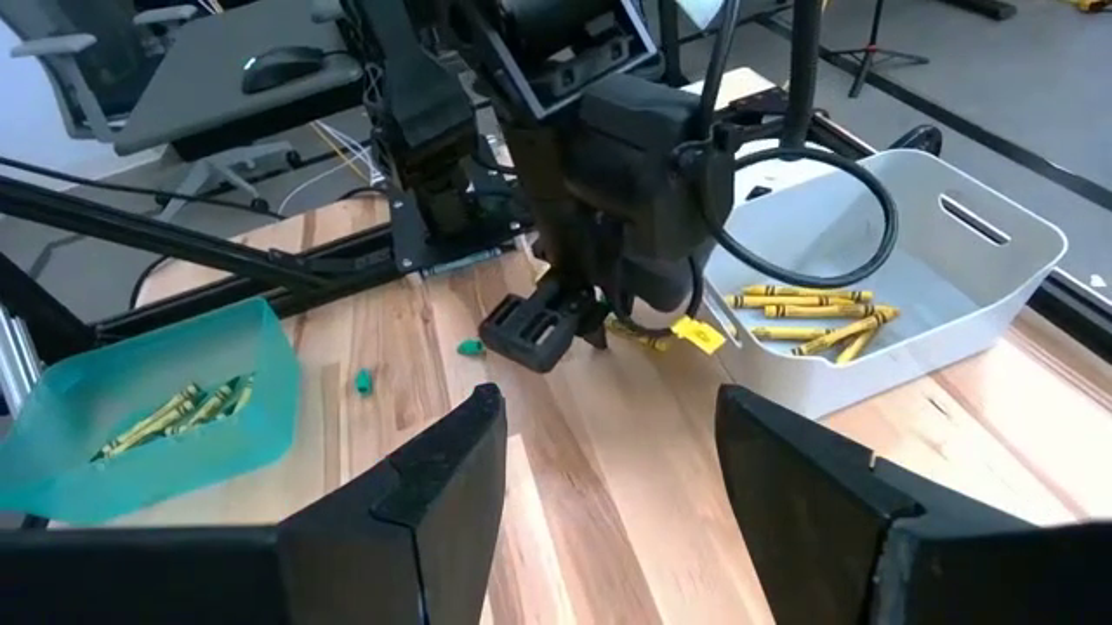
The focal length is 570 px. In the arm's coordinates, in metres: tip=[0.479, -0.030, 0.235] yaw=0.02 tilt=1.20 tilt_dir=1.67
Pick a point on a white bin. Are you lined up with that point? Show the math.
White bin: pixel (979, 252)
Going straight down, the gripper lands: below the image
Offset right in the image ≈ 0.232 m
Offset up in the image ≈ 0.234 m
Image right, in the arm's axes = (cos(yaw), sin(yaw)) = (cos(0.02), sin(0.02)) = (1.000, 0.020)
Image up, in the arm's axes = (-sin(yaw), cos(yaw)) = (-0.020, 1.000)
Move = offset right × image right + offset up × image up = 0.232 × (1.000, 0.020) + 0.234 × (-0.020, 1.000) = (0.227, 0.239) m
Goal = tip + move = (0.479, -0.030) + (0.227, 0.239) = (0.706, 0.209) m
Distance to move = √(0.227² + 0.239²) = 0.330 m
Lined up (within 0.02 m)? 0.330 ≥ 0.02, so no
